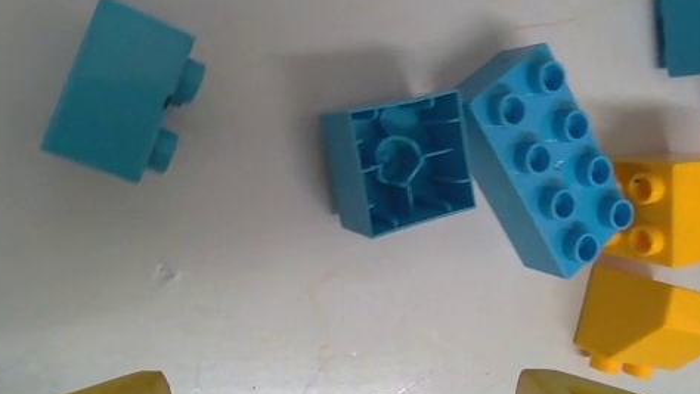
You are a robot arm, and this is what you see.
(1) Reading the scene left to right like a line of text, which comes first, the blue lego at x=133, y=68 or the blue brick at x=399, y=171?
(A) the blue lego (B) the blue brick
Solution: A
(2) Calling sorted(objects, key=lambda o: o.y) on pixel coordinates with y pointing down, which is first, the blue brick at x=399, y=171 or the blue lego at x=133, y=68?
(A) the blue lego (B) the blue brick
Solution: A
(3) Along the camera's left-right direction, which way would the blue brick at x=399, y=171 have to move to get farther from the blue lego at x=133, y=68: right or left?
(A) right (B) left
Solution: A
